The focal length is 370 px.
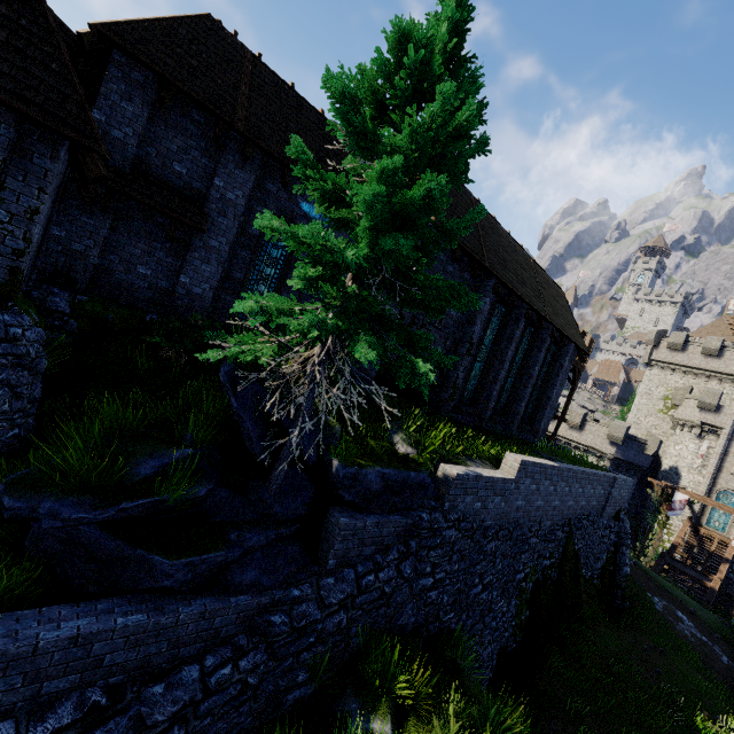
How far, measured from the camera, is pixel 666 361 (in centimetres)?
4153

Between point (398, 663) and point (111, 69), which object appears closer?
point (398, 663)

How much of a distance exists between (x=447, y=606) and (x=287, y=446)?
617 cm

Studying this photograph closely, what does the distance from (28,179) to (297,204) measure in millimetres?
7411

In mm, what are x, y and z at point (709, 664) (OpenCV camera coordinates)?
(16383, 14242, 17562)

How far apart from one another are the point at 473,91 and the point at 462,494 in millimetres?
8306

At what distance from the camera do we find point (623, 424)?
36.4 metres

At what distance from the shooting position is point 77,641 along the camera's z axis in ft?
14.2

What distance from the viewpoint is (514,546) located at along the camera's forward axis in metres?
11.5

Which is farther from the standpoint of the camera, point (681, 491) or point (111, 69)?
point (681, 491)

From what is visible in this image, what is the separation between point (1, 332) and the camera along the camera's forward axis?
249 inches

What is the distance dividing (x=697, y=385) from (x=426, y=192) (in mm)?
49156

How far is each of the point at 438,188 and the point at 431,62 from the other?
8.33 feet

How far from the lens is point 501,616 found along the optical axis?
11.2m

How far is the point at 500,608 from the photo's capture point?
11023 mm

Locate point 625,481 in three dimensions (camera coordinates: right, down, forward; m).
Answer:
(12.86, 5.67, 18.25)

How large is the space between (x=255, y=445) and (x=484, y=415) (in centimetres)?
1241

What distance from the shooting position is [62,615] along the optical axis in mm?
4457

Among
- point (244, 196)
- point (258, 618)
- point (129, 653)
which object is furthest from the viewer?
point (244, 196)

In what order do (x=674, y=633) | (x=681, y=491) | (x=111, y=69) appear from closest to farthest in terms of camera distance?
(x=111, y=69), (x=674, y=633), (x=681, y=491)

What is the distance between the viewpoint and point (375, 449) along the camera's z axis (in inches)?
338

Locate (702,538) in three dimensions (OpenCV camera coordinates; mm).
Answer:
(31107, 15899, 34031)
